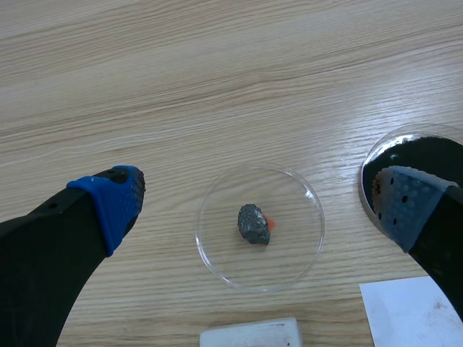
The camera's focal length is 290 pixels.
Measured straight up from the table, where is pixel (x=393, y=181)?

Its height is 4.5 inches.

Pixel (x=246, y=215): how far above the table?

It's 0.8 inches up.

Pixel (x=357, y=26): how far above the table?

It's 0.0 inches up.

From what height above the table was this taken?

The camera is at 8.2 inches.

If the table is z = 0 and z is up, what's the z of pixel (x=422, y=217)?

It's 4.7 inches up.

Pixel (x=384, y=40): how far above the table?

Its height is 0.0 inches.

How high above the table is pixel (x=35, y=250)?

Its height is 6.0 inches.

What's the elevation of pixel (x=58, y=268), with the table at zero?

It's 5.6 inches up.

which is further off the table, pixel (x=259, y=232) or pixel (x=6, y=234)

It's pixel (x=6, y=234).

